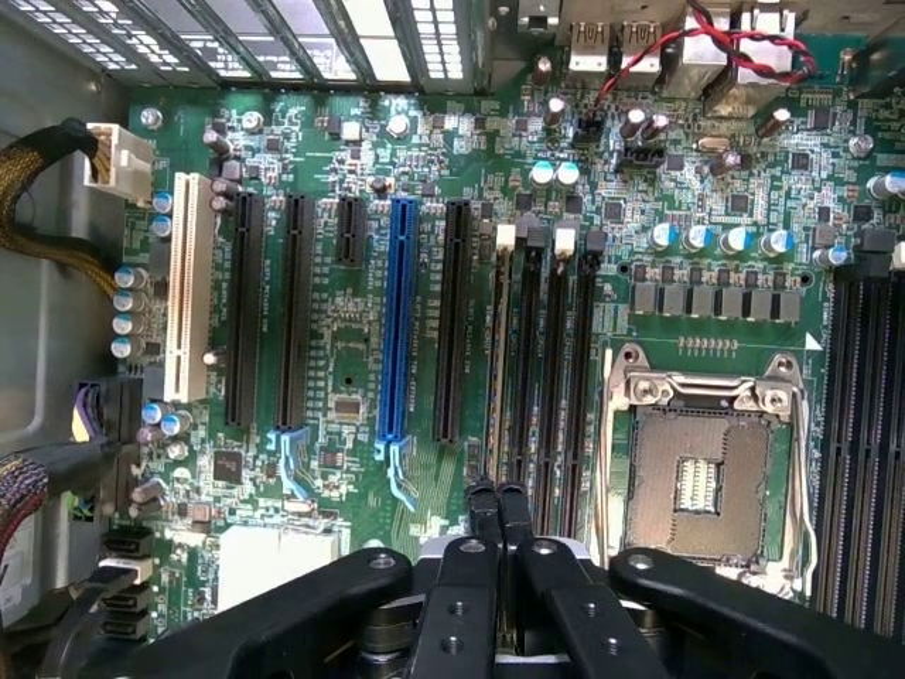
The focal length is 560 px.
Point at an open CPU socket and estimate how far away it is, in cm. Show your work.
Position in the image: (700, 481)
Edges: (601, 462), (804, 475)
Span in the image = √((804 − 601)² + (475 − 462)²) = 203 px
Physical span ≈ 7.5 cm
Depth = focal length × physical span ÷ span in the image = 560 × 7.5 ÷ 203 = 20.7 cm
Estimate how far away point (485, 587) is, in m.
0.092
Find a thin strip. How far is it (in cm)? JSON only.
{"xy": [498, 354], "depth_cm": 21.0}
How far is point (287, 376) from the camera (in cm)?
21.3
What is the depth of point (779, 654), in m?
0.079
